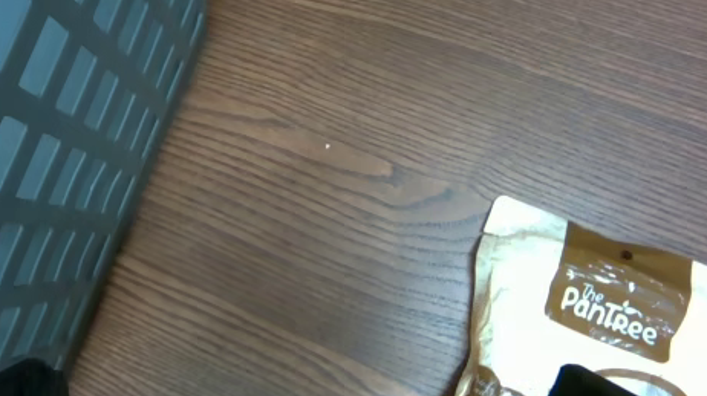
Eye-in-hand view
In the gripper's camera frame: up or down to point at the grey lattice basket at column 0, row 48? Answer in a sentence. -> To face the grey lattice basket head-on, the arm should shift in its camera frame up.
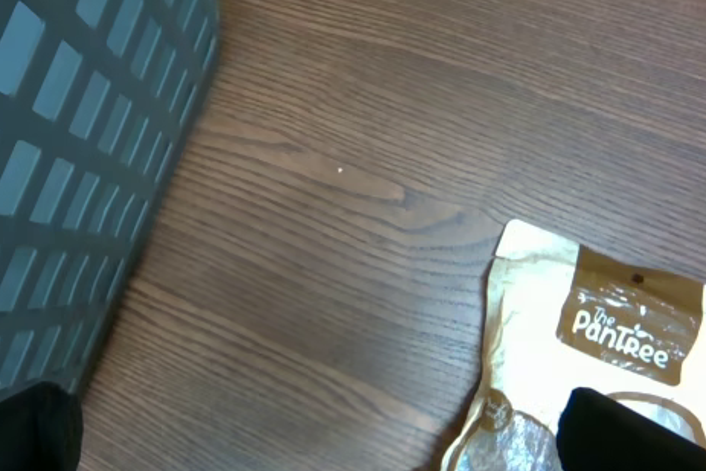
In the gripper's camera frame: up or down to point at the grey lattice basket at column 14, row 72? Answer in a sentence. -> To face the grey lattice basket head-on, the arm should shift in its camera frame up.
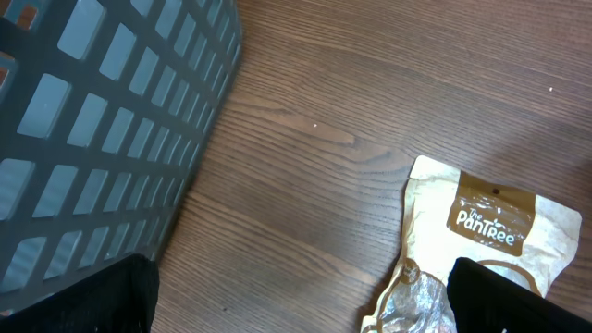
In the gripper's camera frame: up or down to point at the grey lattice basket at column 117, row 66? Answer in a sentence. -> To face the grey lattice basket head-on, the arm should shift in its camera frame up.
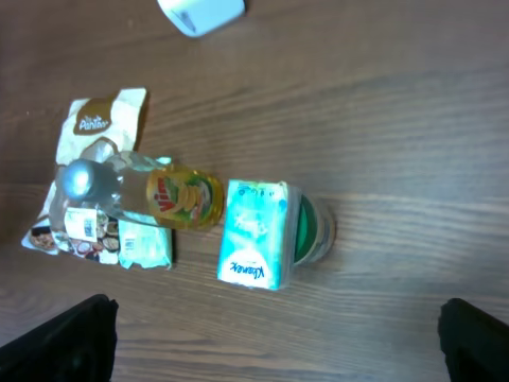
In the gripper's camera frame: up or down to point at the white barcode scanner at column 200, row 20? Answer in a sentence. -> To face the white barcode scanner at column 200, row 20 head-on, the arm should shift in its camera frame up.
